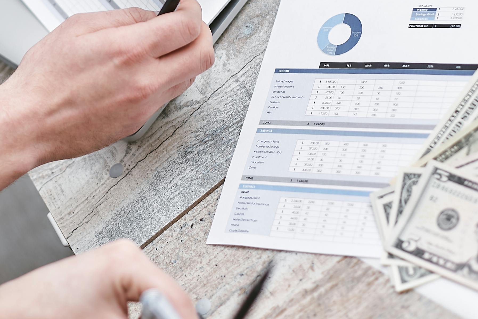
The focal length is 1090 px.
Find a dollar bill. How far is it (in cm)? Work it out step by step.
Location: (383, 223)
Endpoints: (378, 191), (409, 288)
Apparent size = sqrt((409 - 378)**2 + (288 - 191)**2) = 102 px
Real size ~ 6.0 cm
Distance = focal length * real size / apparent size = 1090 * 6.0 / 102 = 64.1 cm
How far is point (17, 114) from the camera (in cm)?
74.5
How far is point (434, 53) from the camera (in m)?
0.690
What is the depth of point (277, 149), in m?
0.713
